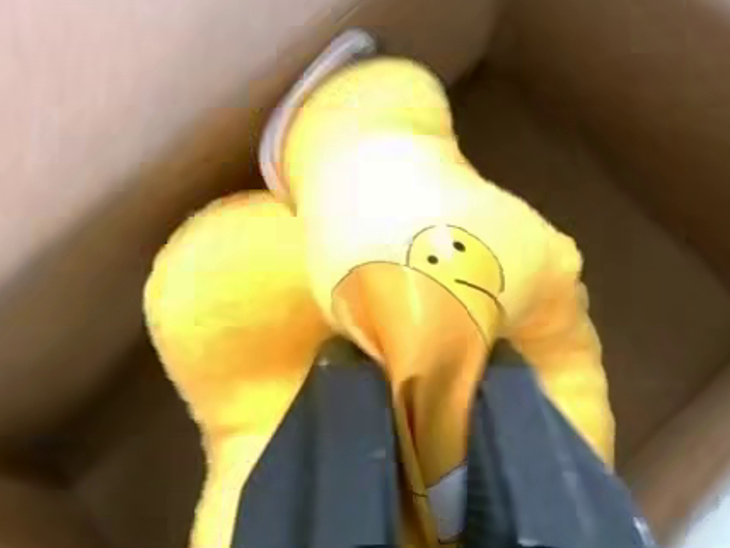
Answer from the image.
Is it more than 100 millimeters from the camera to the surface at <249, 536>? No
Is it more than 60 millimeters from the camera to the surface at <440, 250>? Yes
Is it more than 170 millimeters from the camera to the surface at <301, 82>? No
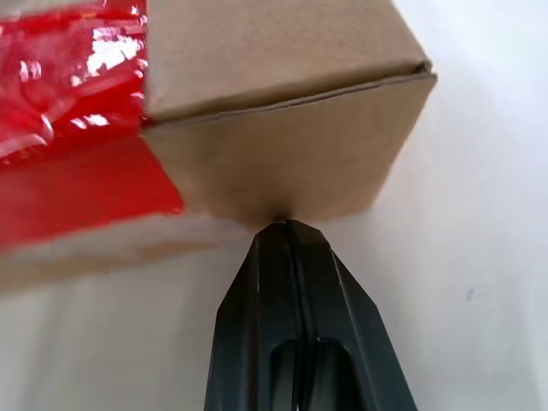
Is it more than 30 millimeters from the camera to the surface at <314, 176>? Yes
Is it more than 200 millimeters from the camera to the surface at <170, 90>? No
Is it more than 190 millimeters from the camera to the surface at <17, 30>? No
